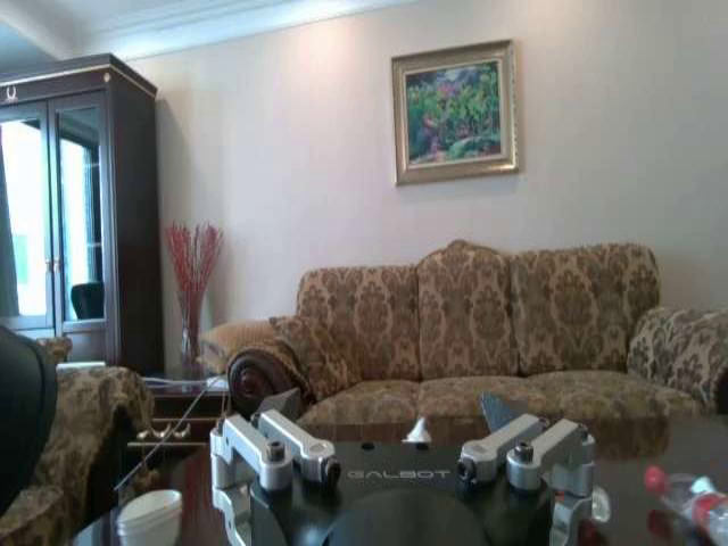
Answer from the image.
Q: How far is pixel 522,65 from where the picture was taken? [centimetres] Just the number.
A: 234.9
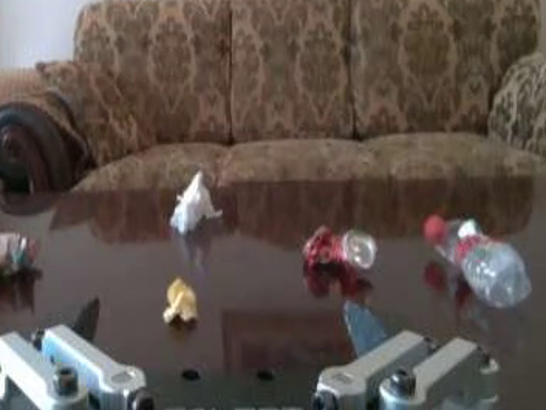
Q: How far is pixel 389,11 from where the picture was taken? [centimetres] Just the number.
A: 216.4
